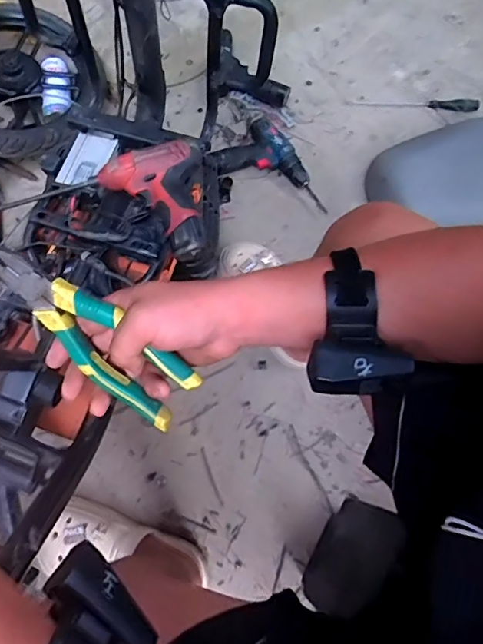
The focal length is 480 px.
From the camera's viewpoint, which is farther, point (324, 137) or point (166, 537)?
point (324, 137)

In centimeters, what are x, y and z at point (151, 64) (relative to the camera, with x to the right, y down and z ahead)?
(-12.6, -36.5, 62.3)

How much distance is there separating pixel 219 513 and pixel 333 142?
2.541 ft

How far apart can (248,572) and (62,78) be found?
100.8cm

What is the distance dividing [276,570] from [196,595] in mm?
463

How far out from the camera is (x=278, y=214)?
1.008m

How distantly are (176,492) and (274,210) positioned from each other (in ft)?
1.846

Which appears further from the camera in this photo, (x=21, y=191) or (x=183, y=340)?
(x=21, y=191)

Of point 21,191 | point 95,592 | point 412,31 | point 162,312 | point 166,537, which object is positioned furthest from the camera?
point 412,31

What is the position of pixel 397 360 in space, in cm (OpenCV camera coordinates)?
(10.7, 2.2, 35.8)

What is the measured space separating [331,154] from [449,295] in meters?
0.770

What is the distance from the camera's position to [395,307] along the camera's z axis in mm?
370

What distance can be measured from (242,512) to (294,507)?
8.8cm

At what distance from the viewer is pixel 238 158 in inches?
39.14

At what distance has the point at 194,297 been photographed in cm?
36.2

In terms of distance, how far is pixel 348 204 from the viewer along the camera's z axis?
1023mm

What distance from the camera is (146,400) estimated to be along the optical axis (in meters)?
0.393

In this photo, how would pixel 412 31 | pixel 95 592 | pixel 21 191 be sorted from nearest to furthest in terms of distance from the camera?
pixel 95 592 → pixel 21 191 → pixel 412 31

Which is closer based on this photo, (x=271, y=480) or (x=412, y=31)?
(x=271, y=480)

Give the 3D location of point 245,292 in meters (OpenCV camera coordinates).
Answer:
(0.002, -0.025, 0.370)

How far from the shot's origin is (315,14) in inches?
42.35

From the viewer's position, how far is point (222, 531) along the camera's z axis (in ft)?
2.832

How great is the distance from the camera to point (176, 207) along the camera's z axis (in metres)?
0.627
